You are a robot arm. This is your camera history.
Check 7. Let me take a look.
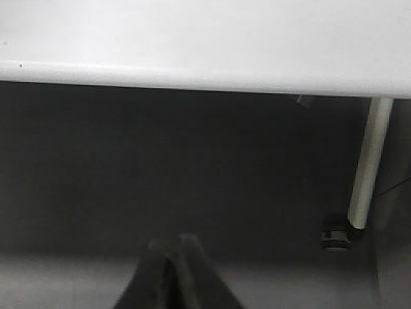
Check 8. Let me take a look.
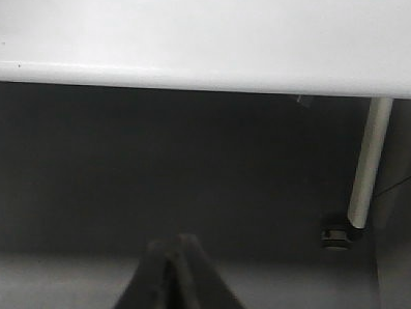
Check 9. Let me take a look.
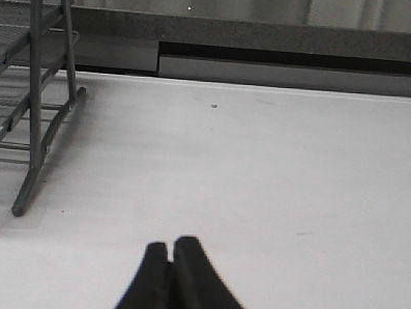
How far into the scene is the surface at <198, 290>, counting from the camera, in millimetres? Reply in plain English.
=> The camera is separated from the surface at <198, 290> by 89 millimetres.
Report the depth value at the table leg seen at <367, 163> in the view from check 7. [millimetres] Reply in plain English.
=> The table leg seen at <367, 163> in the view from check 7 lies at roughly 923 millimetres from the camera.
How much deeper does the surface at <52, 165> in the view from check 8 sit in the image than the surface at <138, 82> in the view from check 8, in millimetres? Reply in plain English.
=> Taking the surface at <138, 82> in the view from check 8 as the reference, the surface at <52, 165> in the view from check 8 is farther away by 697 millimetres.
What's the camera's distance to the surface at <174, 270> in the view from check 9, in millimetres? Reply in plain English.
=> Looking through the camera, the surface at <174, 270> in the view from check 9 is about 97 millimetres away.
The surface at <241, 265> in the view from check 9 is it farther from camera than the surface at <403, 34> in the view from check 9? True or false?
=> False.
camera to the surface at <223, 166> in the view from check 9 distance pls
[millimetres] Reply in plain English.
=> In camera coordinates, the surface at <223, 166> in the view from check 9 has a depth of 541 millimetres.
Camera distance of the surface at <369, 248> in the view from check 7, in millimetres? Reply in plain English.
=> The range from the camera to the surface at <369, 248> in the view from check 7 is 1094 millimetres.
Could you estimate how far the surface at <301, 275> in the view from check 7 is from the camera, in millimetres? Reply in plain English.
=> The camera's distance to the surface at <301, 275> in the view from check 7 comes out to 1078 millimetres.
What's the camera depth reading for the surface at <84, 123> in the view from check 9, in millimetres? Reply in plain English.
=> The photo places the surface at <84, 123> in the view from check 9 at a depth of 594 millimetres.
